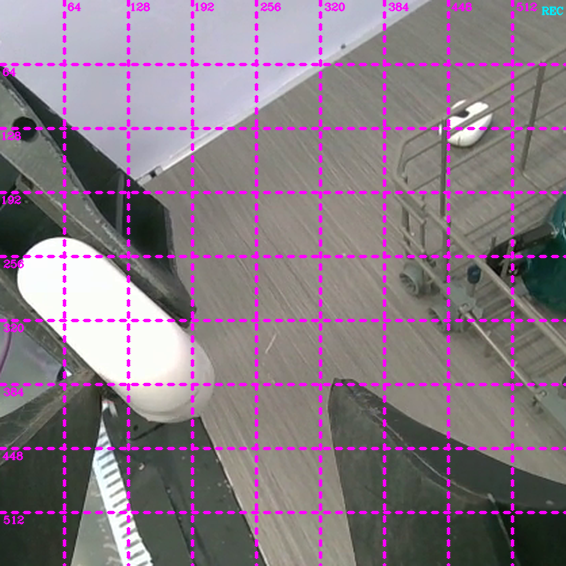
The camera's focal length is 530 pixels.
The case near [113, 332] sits 1.3 inches from the gripper's fingertips.
